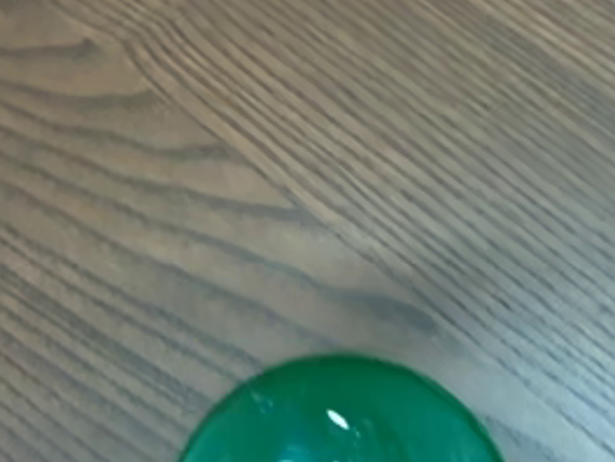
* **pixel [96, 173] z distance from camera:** 248 mm
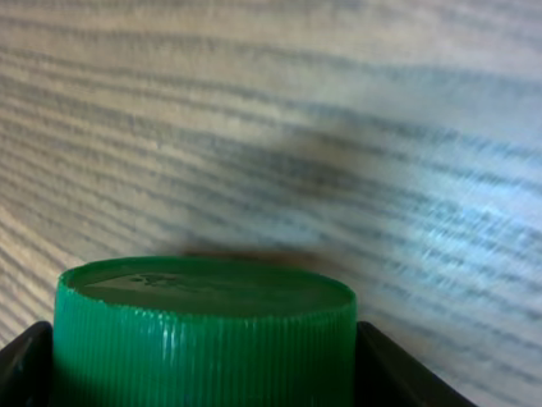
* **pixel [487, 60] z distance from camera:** 124 mm
